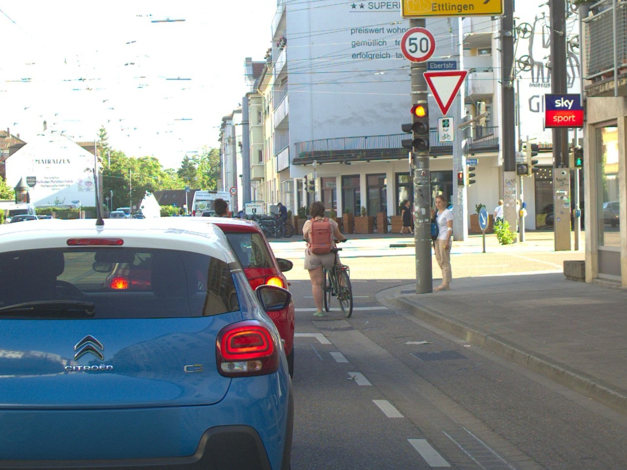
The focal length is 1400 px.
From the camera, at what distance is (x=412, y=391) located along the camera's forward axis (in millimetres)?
12181

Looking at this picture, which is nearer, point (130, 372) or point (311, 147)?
point (130, 372)

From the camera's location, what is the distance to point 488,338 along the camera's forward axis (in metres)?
15.5

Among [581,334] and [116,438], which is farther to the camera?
[581,334]

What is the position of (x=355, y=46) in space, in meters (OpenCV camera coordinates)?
(2.21, -9.89, 73.90)

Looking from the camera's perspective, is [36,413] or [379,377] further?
[379,377]

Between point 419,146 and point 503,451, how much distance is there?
2583 inches

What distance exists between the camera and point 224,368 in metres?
5.69

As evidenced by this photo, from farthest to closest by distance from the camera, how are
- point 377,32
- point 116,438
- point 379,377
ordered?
point 377,32, point 379,377, point 116,438

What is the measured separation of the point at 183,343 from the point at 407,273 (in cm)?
2495

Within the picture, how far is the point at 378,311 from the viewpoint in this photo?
68.5 feet

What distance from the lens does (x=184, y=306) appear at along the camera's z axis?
19.0ft

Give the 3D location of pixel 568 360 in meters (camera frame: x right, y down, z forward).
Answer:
(2.31, 1.13, 12.70)

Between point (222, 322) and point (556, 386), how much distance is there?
6.76 meters

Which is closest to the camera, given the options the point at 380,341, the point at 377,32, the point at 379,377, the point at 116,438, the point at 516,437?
the point at 116,438

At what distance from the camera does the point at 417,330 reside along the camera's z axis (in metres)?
17.9

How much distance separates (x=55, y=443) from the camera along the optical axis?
5.53 m

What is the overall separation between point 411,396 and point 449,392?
0.35 m

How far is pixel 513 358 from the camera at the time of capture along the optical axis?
46.7ft

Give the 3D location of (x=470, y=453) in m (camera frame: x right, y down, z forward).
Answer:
(1.01, 1.40, 9.06)

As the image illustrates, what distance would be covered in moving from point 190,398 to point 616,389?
587 centimetres

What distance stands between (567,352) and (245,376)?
8.12 m

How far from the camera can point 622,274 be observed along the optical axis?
22364mm
